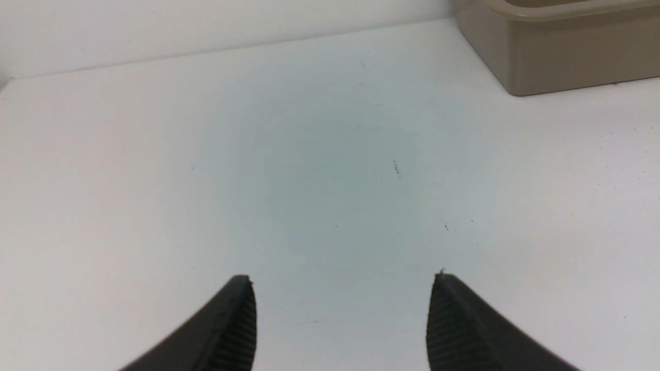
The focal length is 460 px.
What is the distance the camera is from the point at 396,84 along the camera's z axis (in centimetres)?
46.2

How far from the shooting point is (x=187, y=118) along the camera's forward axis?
451 millimetres

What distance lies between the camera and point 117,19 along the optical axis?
1.708 ft

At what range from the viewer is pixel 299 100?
457 mm

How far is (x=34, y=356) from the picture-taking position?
277 millimetres

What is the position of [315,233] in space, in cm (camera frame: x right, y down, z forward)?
(-1.2, 2.9, 32.8)

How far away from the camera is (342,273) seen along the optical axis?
30.1 cm

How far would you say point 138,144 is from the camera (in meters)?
0.43

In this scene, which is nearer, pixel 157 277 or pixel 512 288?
pixel 512 288

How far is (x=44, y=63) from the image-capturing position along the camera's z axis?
0.54 meters

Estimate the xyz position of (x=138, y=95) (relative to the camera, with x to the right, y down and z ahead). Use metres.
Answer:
(-0.203, -0.101, 0.491)

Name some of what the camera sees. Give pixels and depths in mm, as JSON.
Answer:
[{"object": "bin", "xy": [567, 56], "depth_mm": 384}]

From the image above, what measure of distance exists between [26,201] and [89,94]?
0.17 meters

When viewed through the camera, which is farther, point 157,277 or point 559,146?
point 559,146

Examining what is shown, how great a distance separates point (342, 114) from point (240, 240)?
0.17m

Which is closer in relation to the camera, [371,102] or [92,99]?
[371,102]

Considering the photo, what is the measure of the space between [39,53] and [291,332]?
0.47m

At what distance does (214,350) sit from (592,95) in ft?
1.42
